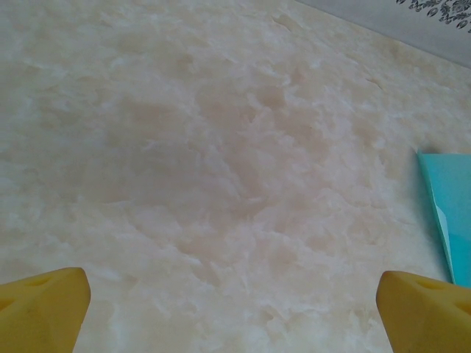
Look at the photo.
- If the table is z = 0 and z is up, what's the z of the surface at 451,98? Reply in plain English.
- Measured up from the table, the surface at 451,98 is at 0 millimeters.
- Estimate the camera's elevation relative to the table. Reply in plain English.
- The camera is 263 millimeters above the table.
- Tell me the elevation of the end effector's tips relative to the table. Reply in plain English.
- The tool tip's height over the table is 167 millimeters.
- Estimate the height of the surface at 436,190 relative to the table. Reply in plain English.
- Relative to the table, the height of the surface at 436,190 is 26 millimeters.
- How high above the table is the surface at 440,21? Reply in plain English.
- The surface at 440,21 is 35 millimeters above the table.
